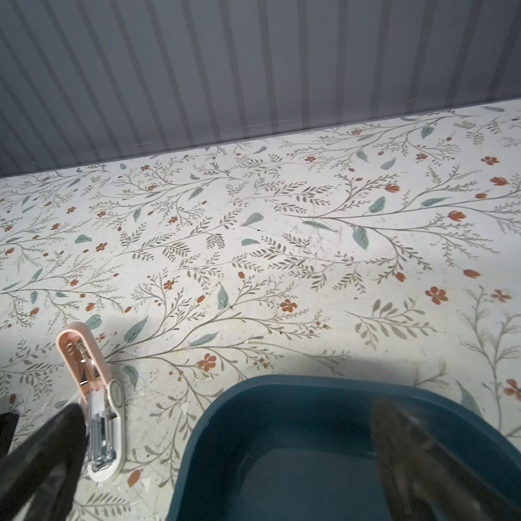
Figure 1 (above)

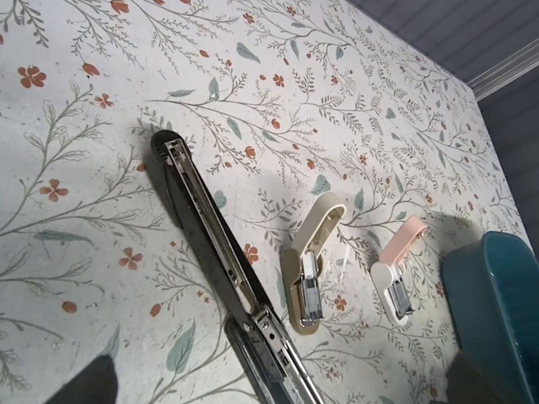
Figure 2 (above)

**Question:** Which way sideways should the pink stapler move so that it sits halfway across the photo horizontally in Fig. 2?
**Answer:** left

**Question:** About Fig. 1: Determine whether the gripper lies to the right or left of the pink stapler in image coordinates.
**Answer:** right

